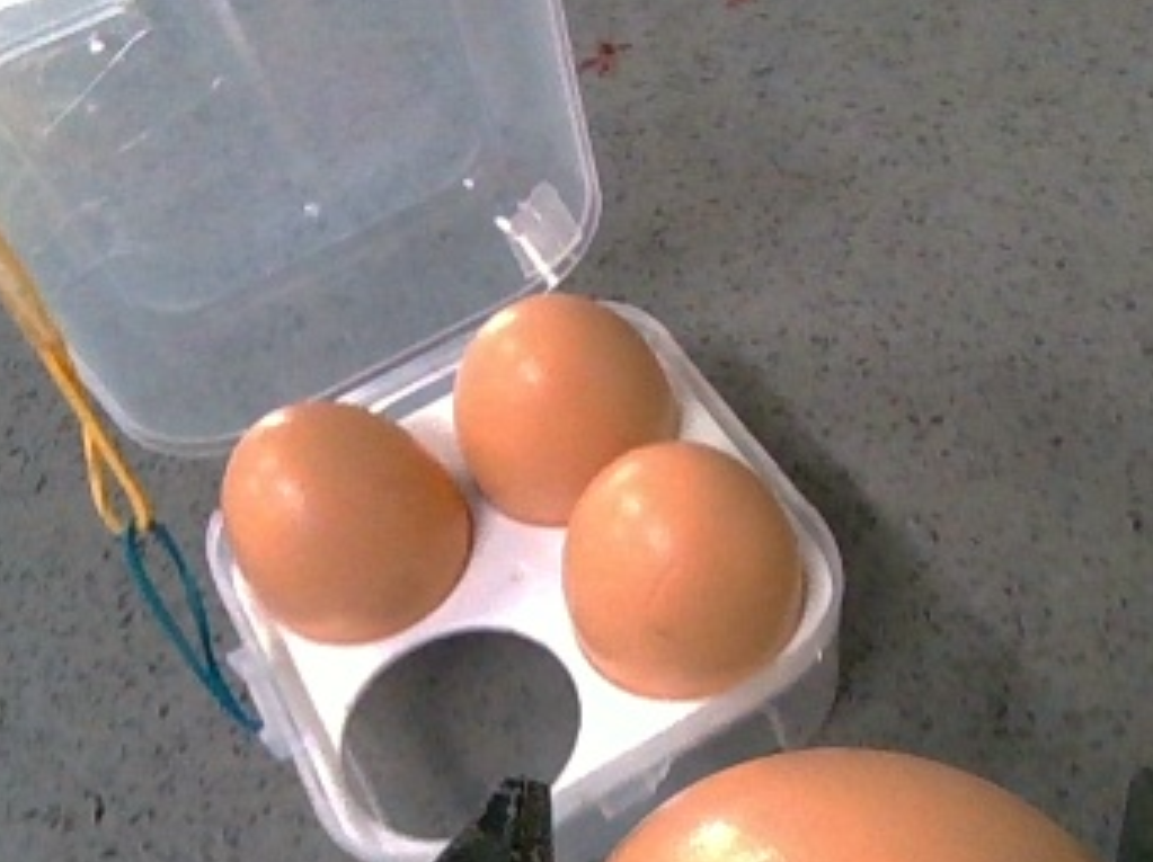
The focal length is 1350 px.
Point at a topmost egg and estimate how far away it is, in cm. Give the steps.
Pixel: (566, 387)
Edges: (468, 469), (636, 333)
Apparent span = √((636 − 468)² + (469 − 333)²) = 216 px
Actual span ≈ 4.1 cm
Distance from the camera = focal length × actual span / apparent span = 1350 × 4.1 / 216 = 25.6 cm
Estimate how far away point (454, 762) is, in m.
0.242
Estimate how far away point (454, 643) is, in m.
0.248
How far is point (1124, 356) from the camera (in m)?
0.302
